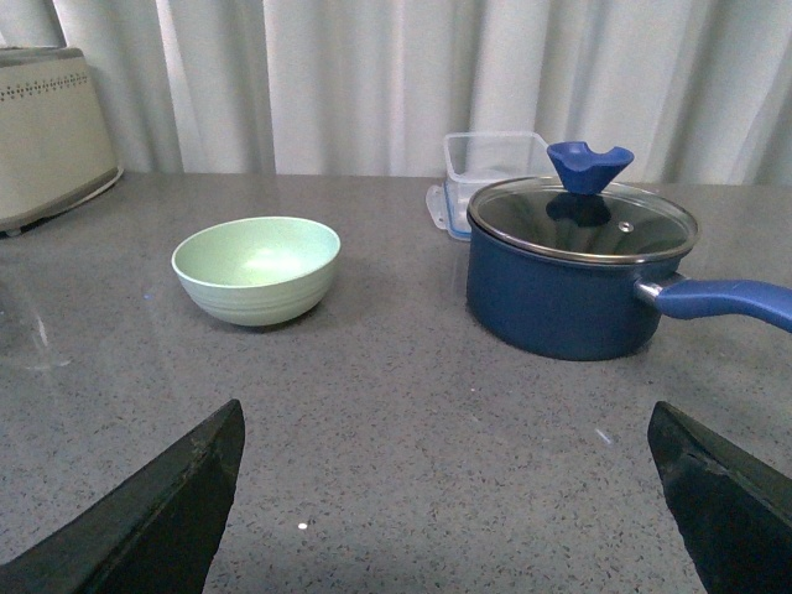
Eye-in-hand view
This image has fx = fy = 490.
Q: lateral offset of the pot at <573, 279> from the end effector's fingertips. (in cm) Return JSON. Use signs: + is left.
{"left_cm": -10.9}
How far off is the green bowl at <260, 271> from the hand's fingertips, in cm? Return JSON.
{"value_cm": 39.0}
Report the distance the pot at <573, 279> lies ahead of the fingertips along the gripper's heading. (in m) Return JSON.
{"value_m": 0.215}
